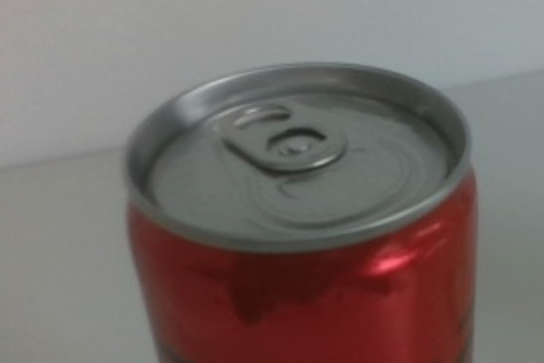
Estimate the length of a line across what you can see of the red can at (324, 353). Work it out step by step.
Actual size ≈ 5.3 cm
Opposite edges: (158, 353), (471, 353)
Apparent size = 471 - 158 = 313 px
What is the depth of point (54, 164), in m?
0.449
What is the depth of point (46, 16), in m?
0.419
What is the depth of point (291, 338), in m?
0.129
